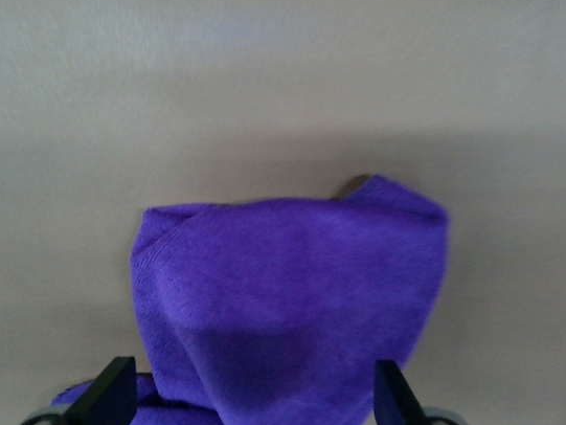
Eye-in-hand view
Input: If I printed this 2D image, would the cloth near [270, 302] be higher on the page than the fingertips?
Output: yes
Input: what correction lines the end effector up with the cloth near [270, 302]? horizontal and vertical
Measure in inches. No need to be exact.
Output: 0 right, then 1 up
